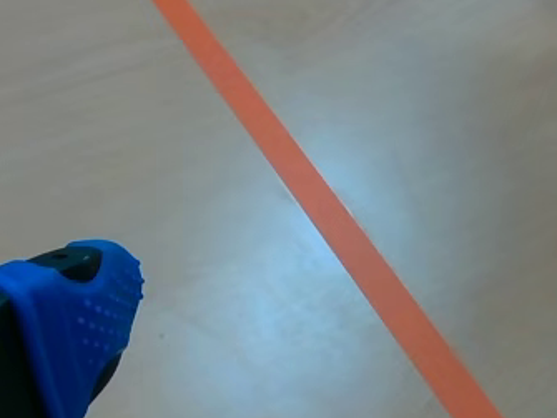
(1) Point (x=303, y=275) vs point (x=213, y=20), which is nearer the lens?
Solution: point (x=303, y=275)
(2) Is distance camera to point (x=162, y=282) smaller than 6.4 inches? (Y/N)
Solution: N
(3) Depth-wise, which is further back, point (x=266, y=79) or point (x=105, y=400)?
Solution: point (x=266, y=79)
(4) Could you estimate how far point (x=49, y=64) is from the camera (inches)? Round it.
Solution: 15
